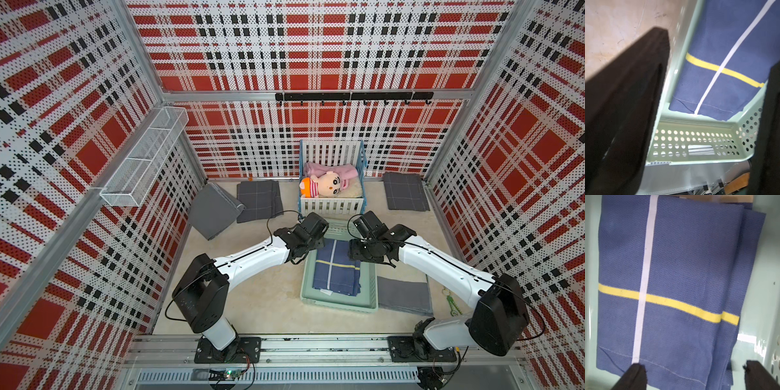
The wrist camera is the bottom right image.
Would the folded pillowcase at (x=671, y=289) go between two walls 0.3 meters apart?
yes
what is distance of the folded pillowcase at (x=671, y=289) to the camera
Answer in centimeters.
18.4 centimeters
